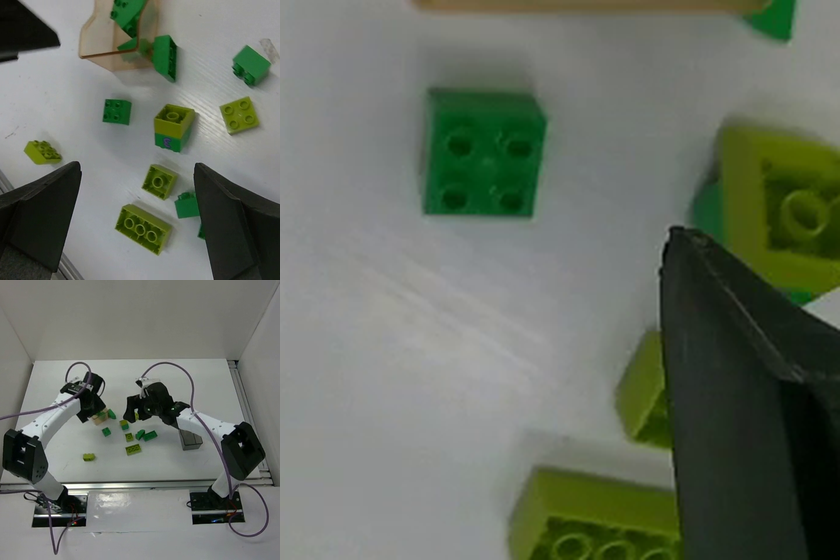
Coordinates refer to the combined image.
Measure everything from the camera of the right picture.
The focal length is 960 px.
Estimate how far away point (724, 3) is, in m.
0.210
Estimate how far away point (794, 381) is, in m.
0.084
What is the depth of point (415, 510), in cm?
33.1
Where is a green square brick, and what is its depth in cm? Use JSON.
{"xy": [485, 150], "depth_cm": 26.1}
